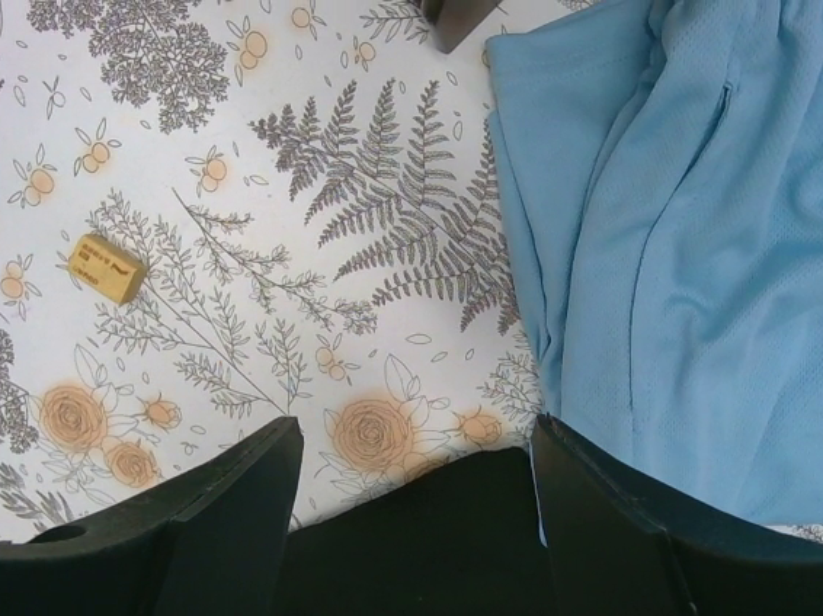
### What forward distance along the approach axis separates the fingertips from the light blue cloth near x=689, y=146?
Approximately 11.6 centimetres.

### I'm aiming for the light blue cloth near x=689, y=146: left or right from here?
Right.

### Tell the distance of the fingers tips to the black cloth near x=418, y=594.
Approximately 18.3 centimetres.

